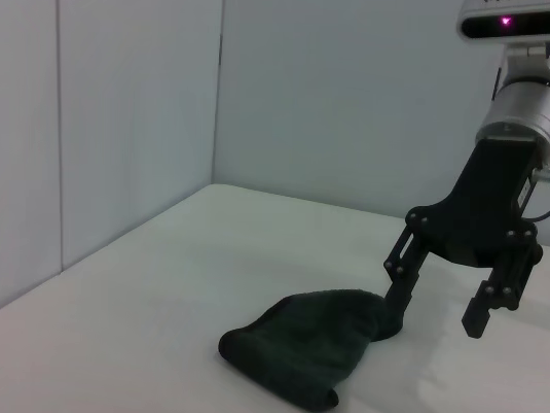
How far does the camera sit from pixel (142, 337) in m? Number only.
0.555
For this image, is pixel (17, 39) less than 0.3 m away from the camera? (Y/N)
N
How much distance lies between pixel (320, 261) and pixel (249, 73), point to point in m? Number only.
0.339
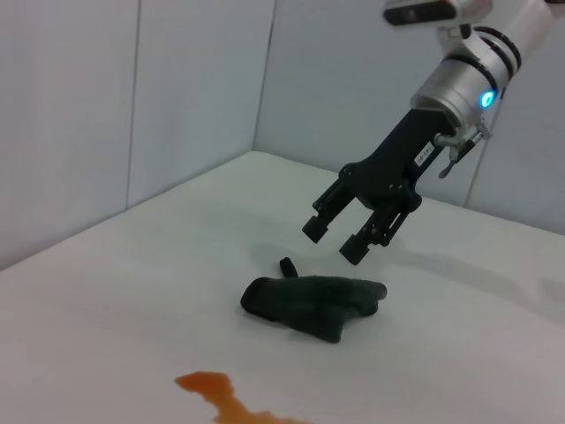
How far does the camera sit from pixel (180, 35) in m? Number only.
0.676
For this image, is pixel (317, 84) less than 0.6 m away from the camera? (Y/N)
N
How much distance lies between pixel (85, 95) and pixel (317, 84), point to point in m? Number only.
0.483
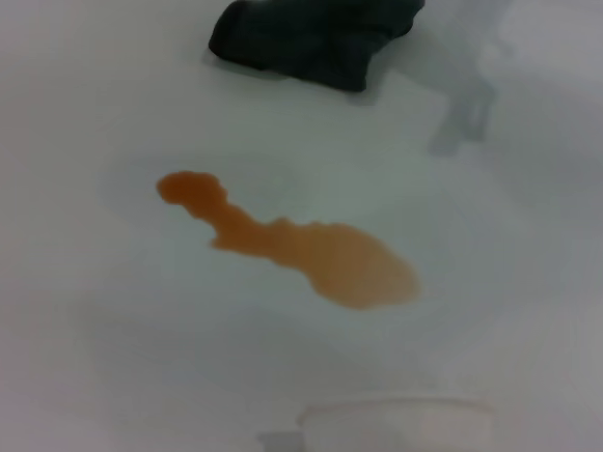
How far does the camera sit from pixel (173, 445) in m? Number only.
0.258
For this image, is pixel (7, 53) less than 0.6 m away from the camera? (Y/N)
Y
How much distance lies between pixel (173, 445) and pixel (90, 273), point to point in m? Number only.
0.092
